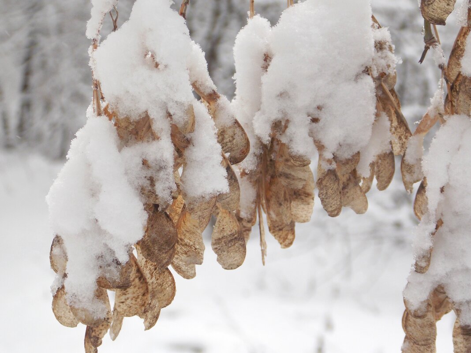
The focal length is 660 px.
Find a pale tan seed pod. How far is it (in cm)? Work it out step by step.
Position in the image: (187, 247)
Edge pixels: (186, 209), (186, 277)
Apparent span = 277 - 209 = 68 px
Actual span ≈ 2.9 cm
Depth = focal length × actual span / apparent span = 660 × 2.9 / 68 = 28.1 cm
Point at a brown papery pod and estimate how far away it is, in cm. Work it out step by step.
Position in the image: (155, 290)
Edge pixels: (154, 263), (154, 324)
Apparent span = 324 - 263 = 61 px
Actual span ≈ 2.6 cm
Depth = focal length × actual span / apparent span = 660 × 2.6 / 61 = 28.1 cm
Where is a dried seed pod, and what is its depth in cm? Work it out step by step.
Position in the image: (278, 212)
Edge pixels: (272, 175), (285, 247)
Apparent span = √((285 - 272)² + (247 - 175)²) = 73 px
Actual span ≈ 3.7 cm
Depth = focal length × actual span / apparent span = 660 × 3.7 / 73 = 33.5 cm
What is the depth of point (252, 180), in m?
0.325
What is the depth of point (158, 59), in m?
0.252
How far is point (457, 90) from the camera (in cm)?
29.1
